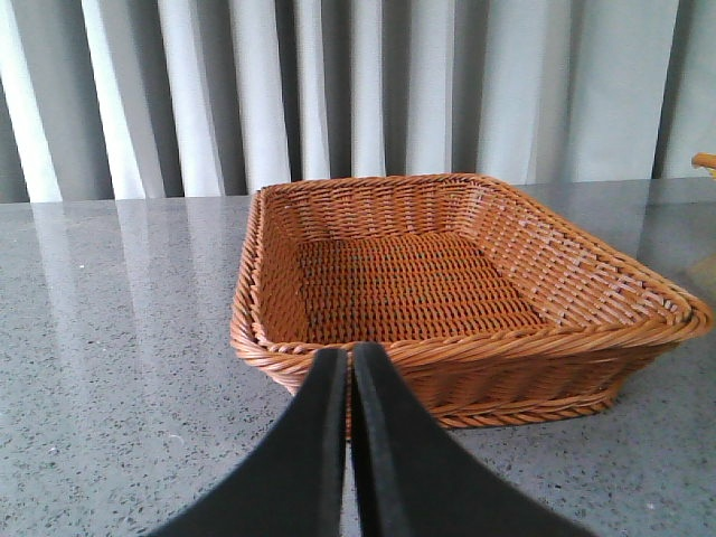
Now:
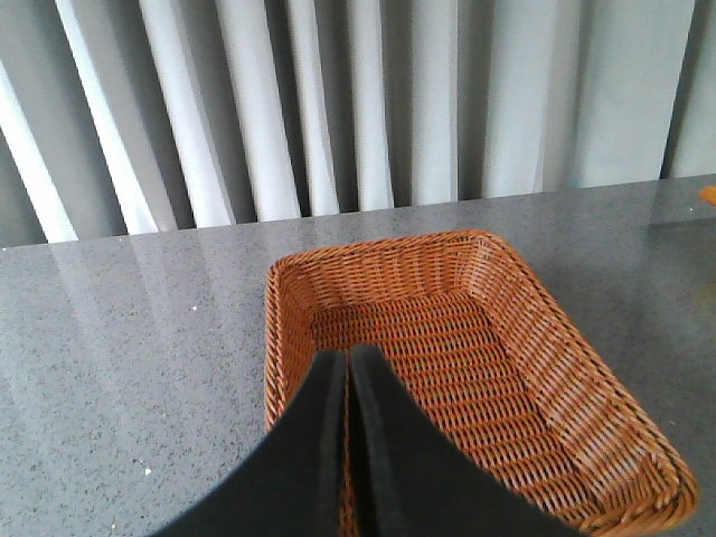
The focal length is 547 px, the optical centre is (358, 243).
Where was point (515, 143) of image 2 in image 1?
[508, 132]
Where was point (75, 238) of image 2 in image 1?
[59, 199]
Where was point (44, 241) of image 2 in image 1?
[26, 200]
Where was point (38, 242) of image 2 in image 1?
[20, 201]
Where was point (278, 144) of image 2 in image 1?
[274, 117]
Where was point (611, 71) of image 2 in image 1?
[601, 64]
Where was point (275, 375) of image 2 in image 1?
[253, 245]
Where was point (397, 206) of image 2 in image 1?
hidden
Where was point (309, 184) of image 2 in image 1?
[303, 163]
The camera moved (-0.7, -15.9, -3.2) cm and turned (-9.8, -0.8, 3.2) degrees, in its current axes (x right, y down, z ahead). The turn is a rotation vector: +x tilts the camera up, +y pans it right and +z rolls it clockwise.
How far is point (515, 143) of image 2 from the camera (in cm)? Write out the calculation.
In image 1: (508, 132)
Lens distortion: small
With the camera's turn undone = (508, 132) rotated by (9.8, 0.8, -3.2) degrees = (515, 20)
Shift in y = 20 − 143 = -123 px
Pixels from centre = 20 − 243 = -223 px
Depth = (focal length × move down − pixels from centre × move ahead) / shift = (547 × (-15.9) − (-223) × (-3.2)) / (-123) = (-8697.3 − 713.6) / (-123) = -9410.9 / (-123) = 76.5 cm
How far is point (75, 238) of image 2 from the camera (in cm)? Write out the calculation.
In image 1: (59, 199)
Lens distortion: small
With the camera's turn undone = (59, 199) rotated by (9.8, 0.8, -3.2) degrees = (57, 120)
Shift in y = 120 − 238 = -118 px
Pixels from centre = 120 − 243 = -123 px
Depth = (focal length × move down − pixels from centre × move ahead) / shift = (547 × (-15.9) − (-123) × (-3.2)) / (-118) = (-8697.3 − 393.6) / (-118) = -9090.9 / (-118) = 77.0 cm
